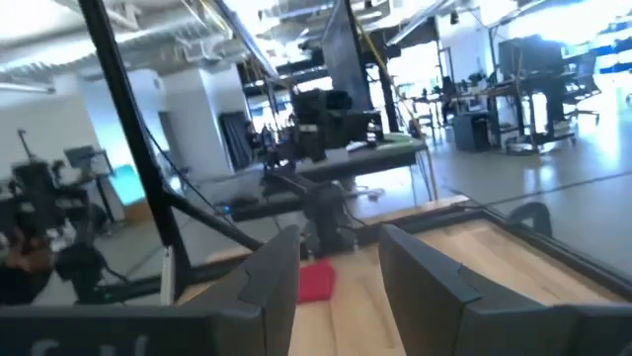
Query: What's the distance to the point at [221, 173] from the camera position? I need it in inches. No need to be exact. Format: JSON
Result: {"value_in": 215}
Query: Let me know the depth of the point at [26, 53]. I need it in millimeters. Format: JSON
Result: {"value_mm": 3850}
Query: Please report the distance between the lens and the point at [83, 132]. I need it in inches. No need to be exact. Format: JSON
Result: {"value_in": 169}
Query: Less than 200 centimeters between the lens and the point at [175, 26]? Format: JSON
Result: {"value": false}
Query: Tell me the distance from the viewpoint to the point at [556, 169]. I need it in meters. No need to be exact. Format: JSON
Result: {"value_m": 3.43}
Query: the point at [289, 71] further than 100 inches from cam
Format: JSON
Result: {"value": true}
